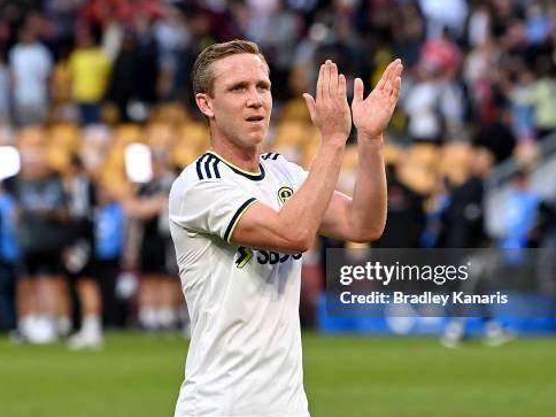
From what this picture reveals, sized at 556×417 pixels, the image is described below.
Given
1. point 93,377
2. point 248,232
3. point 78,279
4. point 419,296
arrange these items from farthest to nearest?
point 78,279 > point 93,377 > point 419,296 > point 248,232

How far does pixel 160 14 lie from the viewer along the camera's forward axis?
2913cm

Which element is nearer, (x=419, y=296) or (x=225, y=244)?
(x=225, y=244)

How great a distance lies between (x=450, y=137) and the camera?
26.3 metres

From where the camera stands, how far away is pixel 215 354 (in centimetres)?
656

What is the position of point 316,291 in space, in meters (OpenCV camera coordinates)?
(0.56, 1.21, 25.01)

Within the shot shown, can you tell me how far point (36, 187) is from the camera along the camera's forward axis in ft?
74.3

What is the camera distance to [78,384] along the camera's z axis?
675 inches

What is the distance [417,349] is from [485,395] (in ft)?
18.2

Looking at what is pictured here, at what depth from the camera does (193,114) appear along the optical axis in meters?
27.8

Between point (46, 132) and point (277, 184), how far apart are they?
21148mm

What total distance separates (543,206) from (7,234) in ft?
25.3

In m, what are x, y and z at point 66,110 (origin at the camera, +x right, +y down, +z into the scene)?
(-3.46, -1.59, 27.95)

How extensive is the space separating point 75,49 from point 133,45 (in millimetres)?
1320

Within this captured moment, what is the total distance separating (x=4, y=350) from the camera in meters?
21.8

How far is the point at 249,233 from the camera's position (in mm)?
6398

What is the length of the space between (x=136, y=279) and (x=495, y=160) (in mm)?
5717

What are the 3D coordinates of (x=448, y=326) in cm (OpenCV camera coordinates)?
(230, 160, 2317)

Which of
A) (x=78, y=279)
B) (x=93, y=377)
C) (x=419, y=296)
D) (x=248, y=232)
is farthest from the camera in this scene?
(x=78, y=279)

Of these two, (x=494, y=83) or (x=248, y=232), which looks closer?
(x=248, y=232)

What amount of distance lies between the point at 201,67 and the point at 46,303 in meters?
16.8

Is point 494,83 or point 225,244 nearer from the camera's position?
point 225,244

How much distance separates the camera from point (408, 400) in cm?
1584
